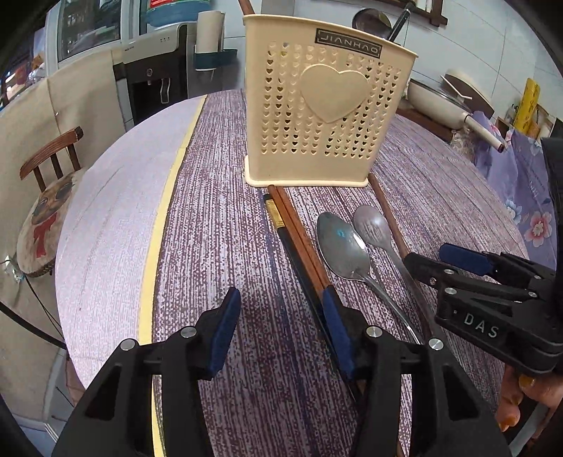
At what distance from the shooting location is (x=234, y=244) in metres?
0.16

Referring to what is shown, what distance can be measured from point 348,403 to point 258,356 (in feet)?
0.20

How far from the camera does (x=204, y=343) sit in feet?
0.22

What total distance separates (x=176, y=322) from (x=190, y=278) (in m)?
0.03

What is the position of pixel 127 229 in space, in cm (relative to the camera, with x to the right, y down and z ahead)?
(-13.7, -0.6, 15.5)

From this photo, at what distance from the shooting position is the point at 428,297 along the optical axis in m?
0.14

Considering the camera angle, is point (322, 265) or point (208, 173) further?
point (208, 173)

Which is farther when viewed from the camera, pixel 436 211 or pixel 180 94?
pixel 180 94

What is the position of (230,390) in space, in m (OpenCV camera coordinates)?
(-0.028, 0.084, 0.094)

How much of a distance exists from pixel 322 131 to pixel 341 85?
44 millimetres

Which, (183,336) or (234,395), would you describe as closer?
(183,336)

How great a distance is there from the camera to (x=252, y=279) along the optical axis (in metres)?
0.14

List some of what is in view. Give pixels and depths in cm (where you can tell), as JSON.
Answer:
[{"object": "wooden chair", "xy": [49, 154]}, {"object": "purple-streaked tabletop", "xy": [225, 246], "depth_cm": 15.5}, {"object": "shiny metal spoon", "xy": [343, 248], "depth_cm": 14.6}, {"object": "duller spoon", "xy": [372, 225], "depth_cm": 16.8}, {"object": "cream perforated utensil holder", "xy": [325, 116], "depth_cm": 15.1}, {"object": "single brown chopstick", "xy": [387, 210], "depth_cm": 19.7}]

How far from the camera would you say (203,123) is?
30.0 cm

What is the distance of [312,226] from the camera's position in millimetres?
176

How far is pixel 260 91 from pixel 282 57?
3.1 centimetres

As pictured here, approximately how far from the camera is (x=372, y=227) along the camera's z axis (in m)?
0.17

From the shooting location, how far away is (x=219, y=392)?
0.301 ft
